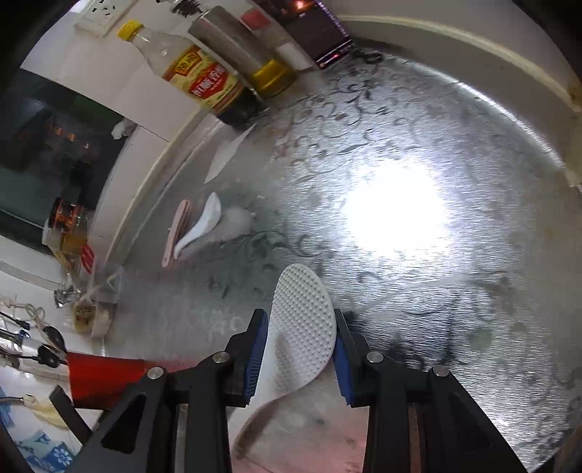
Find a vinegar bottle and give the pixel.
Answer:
(189, 73)

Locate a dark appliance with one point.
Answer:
(320, 32)

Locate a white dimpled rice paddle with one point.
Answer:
(301, 327)

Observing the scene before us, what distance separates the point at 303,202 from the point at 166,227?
0.882 feet

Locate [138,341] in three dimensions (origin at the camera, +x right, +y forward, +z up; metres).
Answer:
(-0.273, 0.306, -0.153)

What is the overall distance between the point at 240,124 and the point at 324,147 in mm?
183

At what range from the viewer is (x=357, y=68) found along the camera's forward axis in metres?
0.193

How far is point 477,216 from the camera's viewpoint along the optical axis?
9.9 cm

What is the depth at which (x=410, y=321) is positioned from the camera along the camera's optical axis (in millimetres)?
109

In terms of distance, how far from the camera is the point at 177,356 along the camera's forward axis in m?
0.222

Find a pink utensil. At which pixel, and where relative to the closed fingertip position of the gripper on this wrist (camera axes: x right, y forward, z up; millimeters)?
(176, 233), offset (-166, 156, 67)

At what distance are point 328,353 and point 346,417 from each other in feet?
0.178

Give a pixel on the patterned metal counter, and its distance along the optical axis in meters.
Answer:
[436,291], 0.105 meters

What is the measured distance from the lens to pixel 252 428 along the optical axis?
0.140m

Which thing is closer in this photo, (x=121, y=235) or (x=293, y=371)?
(x=293, y=371)

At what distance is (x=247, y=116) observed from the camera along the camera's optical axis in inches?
11.32

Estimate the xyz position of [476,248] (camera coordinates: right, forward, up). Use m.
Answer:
(0.104, 0.096, 0.004)

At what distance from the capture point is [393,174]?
139 millimetres

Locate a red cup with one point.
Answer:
(102, 378)

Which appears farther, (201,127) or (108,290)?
(108,290)

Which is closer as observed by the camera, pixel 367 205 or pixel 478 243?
pixel 478 243

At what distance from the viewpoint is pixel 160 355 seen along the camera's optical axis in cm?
24.8

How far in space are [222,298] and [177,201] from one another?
0.228 metres
